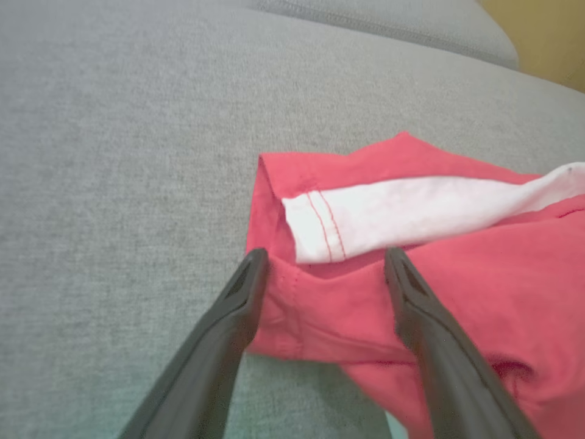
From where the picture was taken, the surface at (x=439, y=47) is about 50.6 cm away.
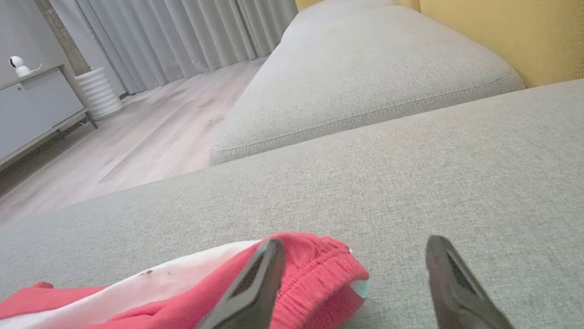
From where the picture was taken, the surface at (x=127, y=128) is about 268.1 cm away.
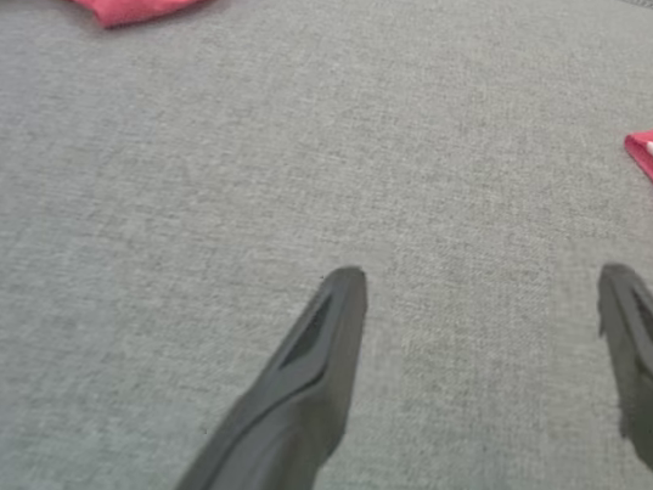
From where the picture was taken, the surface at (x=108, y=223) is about 17.2 cm away.
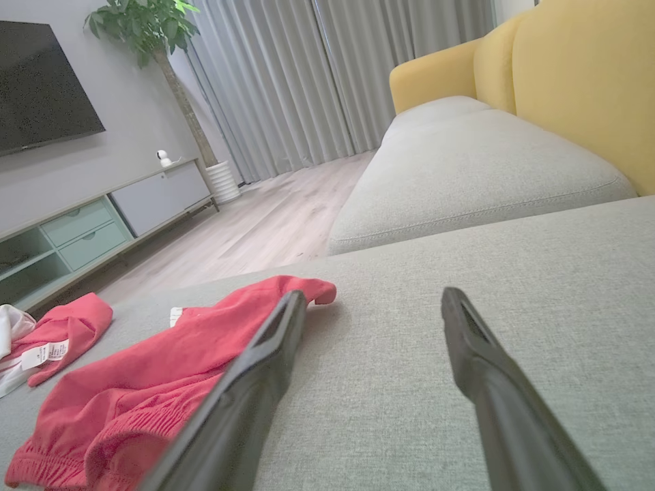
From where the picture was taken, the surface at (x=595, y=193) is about 48.9 cm away.
